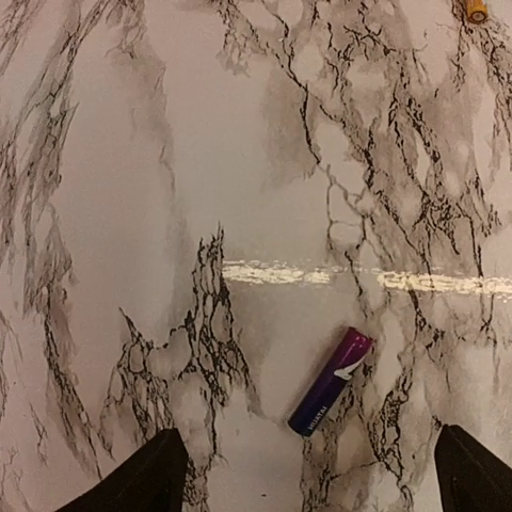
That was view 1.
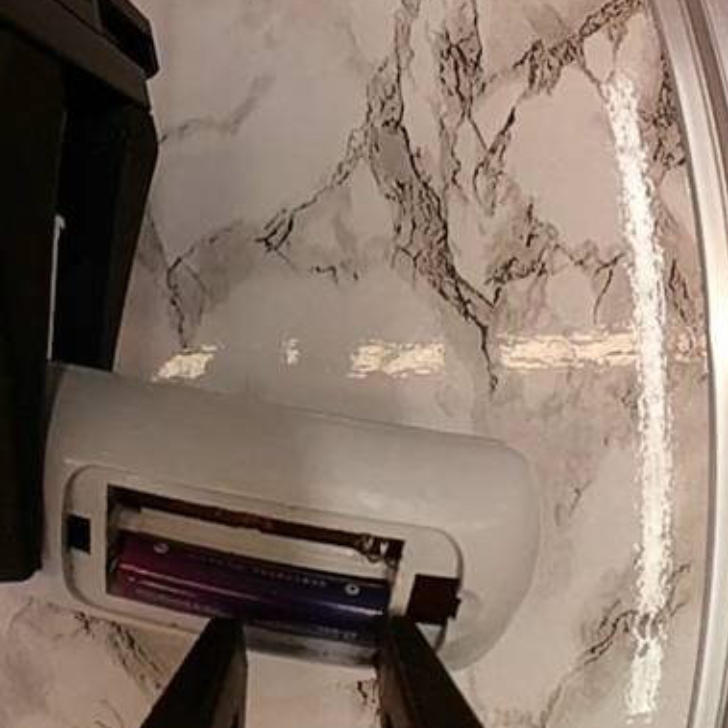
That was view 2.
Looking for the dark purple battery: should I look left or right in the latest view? Left.
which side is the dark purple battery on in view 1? Right.
